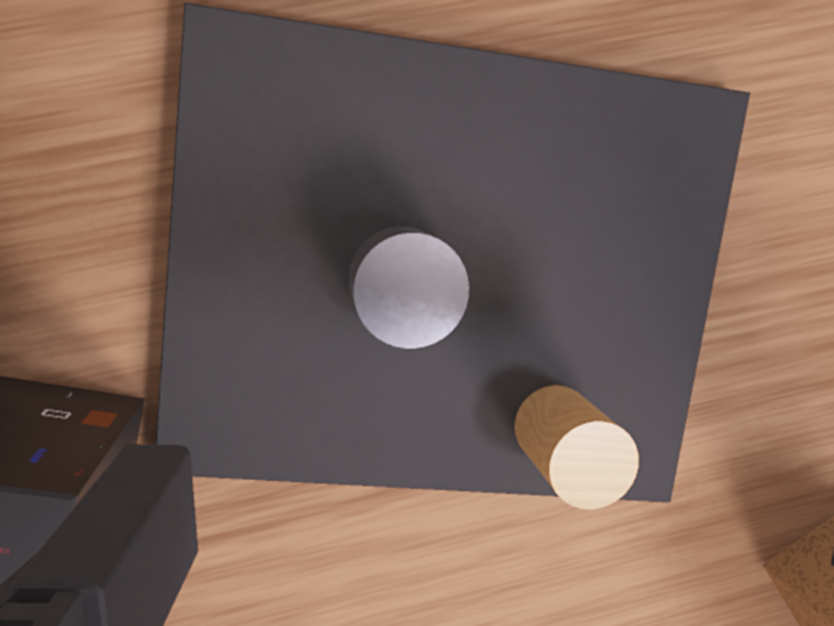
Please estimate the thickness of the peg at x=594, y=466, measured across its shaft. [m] 0.02
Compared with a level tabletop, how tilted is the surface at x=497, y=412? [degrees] 0
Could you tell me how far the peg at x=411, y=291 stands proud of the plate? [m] 0.02
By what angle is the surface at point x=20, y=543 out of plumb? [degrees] 90
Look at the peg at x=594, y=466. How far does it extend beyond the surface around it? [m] 0.03
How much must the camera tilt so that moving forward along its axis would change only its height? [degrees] 14
